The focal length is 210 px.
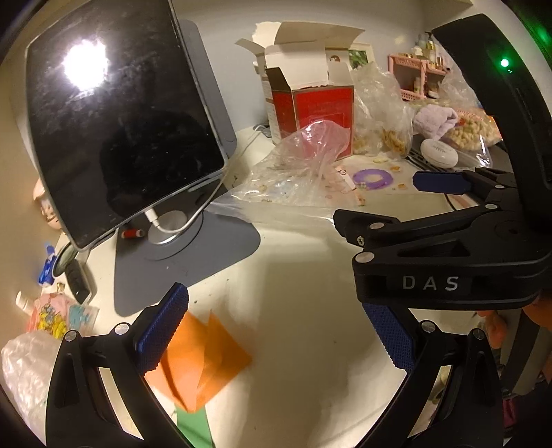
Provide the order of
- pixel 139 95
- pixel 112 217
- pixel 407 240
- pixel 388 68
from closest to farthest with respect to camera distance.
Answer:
pixel 407 240 → pixel 139 95 → pixel 112 217 → pixel 388 68

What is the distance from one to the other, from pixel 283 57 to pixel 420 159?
10.74 inches

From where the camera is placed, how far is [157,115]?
0.18 metres

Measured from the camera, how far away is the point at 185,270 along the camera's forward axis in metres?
0.22

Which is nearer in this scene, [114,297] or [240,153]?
[114,297]

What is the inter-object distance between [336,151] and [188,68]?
21.8 cm

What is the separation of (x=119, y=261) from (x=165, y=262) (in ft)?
0.31

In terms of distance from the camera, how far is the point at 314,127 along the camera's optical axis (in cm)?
26.9

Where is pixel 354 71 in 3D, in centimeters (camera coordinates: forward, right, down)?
(25.4, 12.7, -24.0)

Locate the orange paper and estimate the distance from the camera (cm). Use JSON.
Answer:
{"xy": [203, 358], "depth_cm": 14.5}

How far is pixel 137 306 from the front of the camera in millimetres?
192

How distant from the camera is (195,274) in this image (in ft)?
0.71

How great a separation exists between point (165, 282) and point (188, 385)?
120mm

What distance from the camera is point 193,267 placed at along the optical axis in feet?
0.73

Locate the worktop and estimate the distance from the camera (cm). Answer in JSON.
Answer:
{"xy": [310, 293], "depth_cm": 18.3}

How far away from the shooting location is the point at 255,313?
6.96 inches

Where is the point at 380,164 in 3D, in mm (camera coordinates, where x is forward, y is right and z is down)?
(308, 174, -98)

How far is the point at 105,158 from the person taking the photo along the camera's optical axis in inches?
6.37
